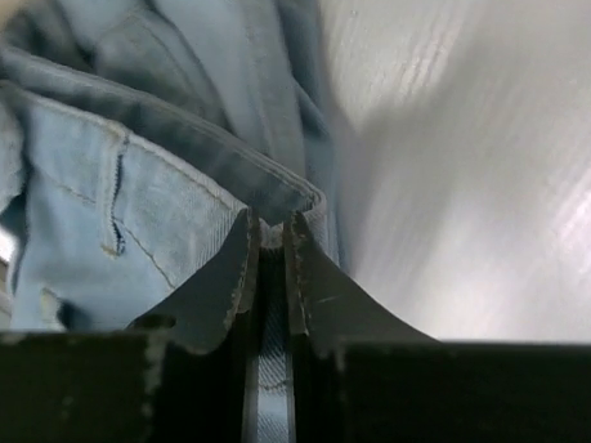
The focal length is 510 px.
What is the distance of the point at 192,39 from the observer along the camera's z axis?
24.9 centimetres

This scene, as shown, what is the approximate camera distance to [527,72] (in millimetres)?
204

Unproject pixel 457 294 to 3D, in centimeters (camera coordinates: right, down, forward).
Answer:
(7.1, 3.2, 23.2)

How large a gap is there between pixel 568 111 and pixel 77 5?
25.3 centimetres

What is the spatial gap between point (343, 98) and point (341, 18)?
0.034m

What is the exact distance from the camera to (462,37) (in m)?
0.209

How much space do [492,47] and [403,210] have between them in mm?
76

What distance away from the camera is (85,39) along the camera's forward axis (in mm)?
276

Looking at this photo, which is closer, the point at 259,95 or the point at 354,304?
the point at 354,304

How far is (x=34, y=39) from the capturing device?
0.937 ft

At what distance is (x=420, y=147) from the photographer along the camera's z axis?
225 mm

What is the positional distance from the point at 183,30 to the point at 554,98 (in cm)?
17.2

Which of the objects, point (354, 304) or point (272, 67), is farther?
point (272, 67)

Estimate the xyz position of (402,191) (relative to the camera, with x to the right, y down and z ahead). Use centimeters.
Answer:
(4.7, -1.4, 23.2)

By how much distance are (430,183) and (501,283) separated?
0.053 m

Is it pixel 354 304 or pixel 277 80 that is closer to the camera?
pixel 354 304

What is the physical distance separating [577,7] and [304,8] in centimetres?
10.8

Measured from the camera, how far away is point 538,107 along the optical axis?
206 millimetres

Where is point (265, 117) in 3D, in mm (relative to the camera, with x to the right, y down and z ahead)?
(-14, -47, 227)

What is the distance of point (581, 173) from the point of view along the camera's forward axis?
206 mm

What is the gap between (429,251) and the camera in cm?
23.3
